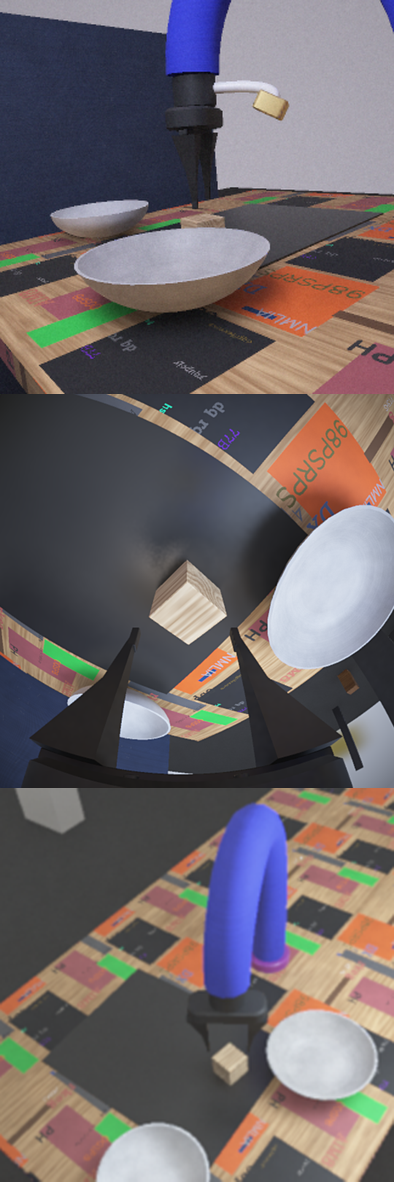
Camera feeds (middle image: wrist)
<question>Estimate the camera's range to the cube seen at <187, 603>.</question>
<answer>15.0 cm</answer>
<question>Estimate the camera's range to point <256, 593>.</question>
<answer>19.9 cm</answer>
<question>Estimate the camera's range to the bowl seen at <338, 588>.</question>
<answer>19.6 cm</answer>
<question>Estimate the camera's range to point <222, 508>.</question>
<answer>15.7 cm</answer>
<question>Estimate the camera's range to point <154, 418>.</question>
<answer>11.9 cm</answer>
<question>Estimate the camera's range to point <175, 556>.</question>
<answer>17.7 cm</answer>
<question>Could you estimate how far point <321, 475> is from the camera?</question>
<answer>14.2 cm</answer>
